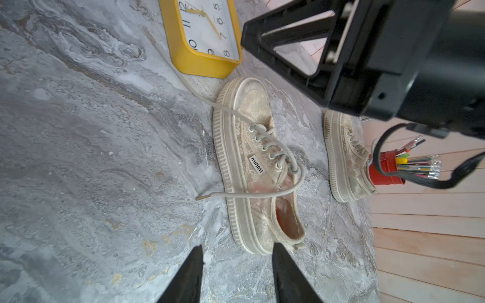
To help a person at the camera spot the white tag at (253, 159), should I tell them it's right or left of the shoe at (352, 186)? Left.
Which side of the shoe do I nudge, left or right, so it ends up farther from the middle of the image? Left.
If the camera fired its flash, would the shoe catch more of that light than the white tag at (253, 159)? No.
